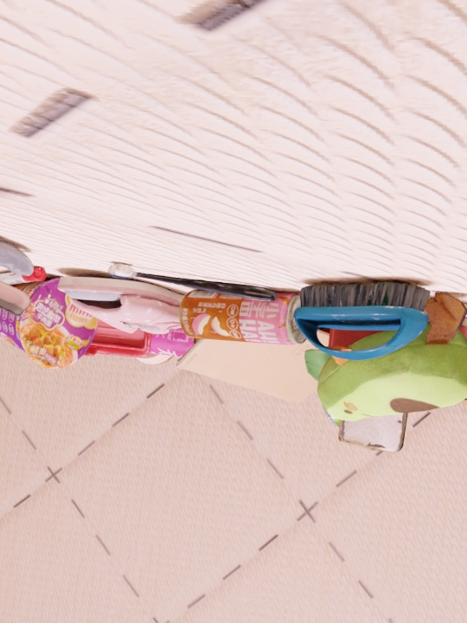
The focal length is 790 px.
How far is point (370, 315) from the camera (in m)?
0.720
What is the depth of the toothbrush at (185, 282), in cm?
82.2
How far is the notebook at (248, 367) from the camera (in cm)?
108.0
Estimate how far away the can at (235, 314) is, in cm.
89.5
